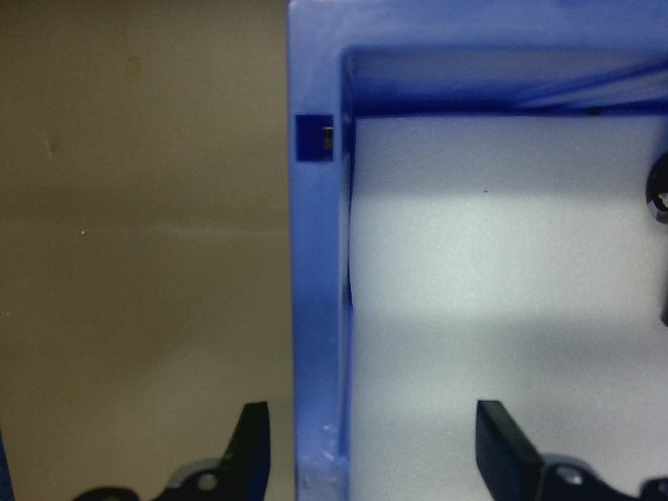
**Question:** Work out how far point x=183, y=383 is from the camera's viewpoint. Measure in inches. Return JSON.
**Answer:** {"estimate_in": 10.9}

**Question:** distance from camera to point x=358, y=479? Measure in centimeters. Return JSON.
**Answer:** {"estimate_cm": 28.6}

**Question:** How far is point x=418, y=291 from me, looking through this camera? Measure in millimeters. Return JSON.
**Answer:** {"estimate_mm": 253}

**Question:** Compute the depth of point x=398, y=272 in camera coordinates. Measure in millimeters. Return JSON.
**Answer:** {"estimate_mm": 252}

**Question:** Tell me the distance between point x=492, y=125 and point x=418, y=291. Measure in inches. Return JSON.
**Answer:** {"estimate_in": 3.6}

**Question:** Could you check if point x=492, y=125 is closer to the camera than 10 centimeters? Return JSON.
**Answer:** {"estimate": false}

